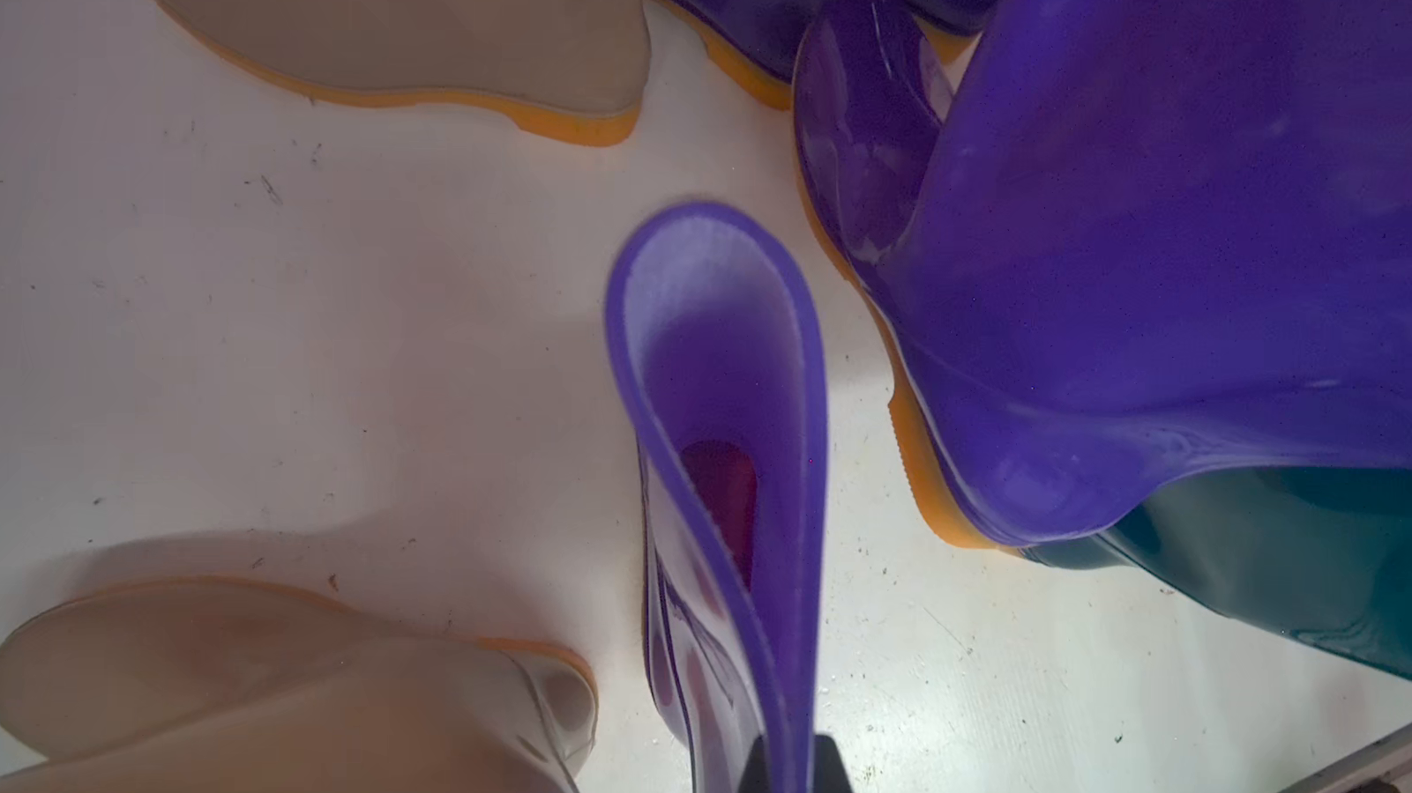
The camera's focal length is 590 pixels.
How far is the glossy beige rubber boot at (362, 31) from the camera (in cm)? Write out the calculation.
Real size ≈ 22.8 cm
Endpoints: (189, 31), (646, 31)
Apparent size = 646 - 189 = 457 px
Depth = focal length * real size / apparent size = 590 * 22.8 / 457 = 29.4 cm
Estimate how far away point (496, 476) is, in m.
0.325
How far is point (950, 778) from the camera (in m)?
0.368
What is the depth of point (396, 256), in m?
0.326
